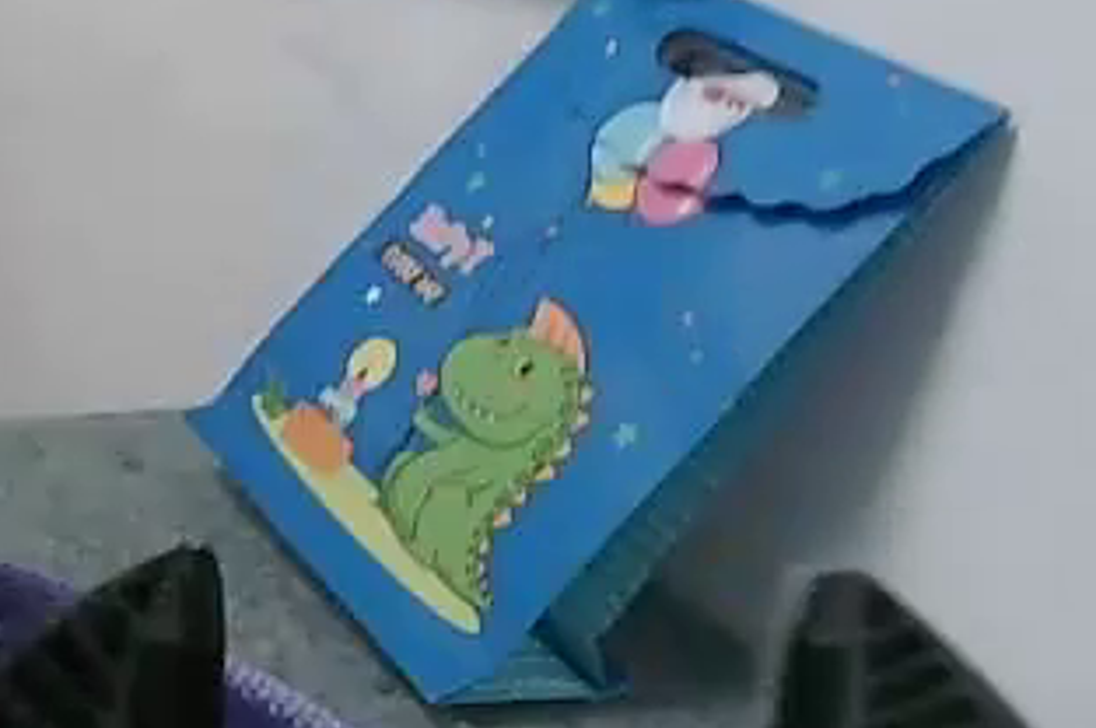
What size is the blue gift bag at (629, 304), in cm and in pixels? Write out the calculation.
Actual span ≈ 25.3 cm
Opposite edges: (350, 607), (863, 51)
Span in the image = sqrt((863 - 350)^2 + (607 - 51)^2) = 757 px
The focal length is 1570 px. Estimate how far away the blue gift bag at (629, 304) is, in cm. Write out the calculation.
Distance from the camera = focal length * actual span / span in the image = 1570 * 25.3 / 757 = 52.5 cm
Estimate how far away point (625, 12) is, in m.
0.600
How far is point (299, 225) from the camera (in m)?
0.787
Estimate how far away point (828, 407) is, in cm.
54.9
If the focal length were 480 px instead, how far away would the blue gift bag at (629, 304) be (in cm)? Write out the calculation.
Distance from the camera = focal length * actual span / span in the image = 480 * 25.3 / 757 = 16.0 cm
